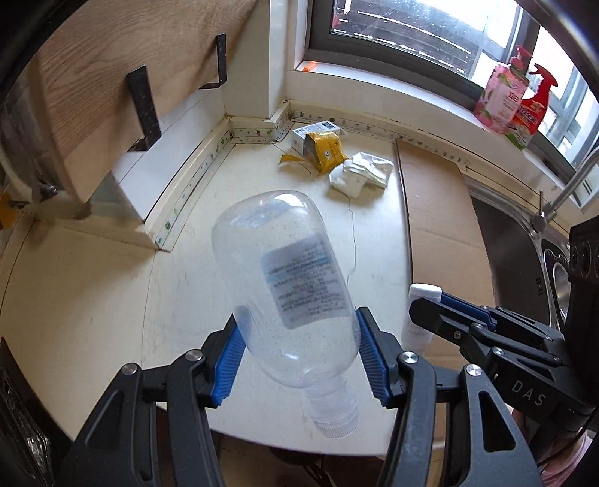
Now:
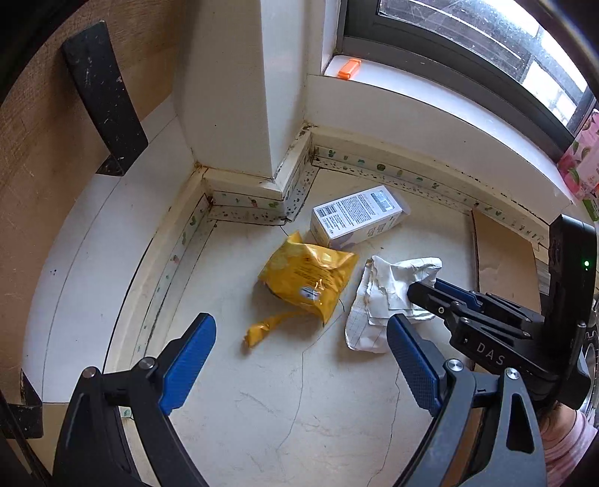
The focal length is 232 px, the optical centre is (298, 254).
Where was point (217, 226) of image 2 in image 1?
[236, 145]
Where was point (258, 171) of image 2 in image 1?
[261, 115]
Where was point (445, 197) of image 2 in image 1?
[376, 134]
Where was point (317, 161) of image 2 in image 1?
[293, 119]
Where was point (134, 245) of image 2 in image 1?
[194, 139]
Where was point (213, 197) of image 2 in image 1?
[234, 133]
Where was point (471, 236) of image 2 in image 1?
[397, 152]
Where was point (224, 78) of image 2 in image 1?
[250, 66]
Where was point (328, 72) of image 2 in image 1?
[298, 69]
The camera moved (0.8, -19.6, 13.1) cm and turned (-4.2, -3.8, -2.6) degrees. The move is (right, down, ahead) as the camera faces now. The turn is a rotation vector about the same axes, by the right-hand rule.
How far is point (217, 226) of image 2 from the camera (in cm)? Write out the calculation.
In image 1: (236, 145)
Lens distortion: too large to triangulate
Depth ≈ 23.4 cm
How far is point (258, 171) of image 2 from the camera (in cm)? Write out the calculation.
In image 1: (261, 115)
Lens distortion: too large to triangulate
Depth ≈ 20.7 cm
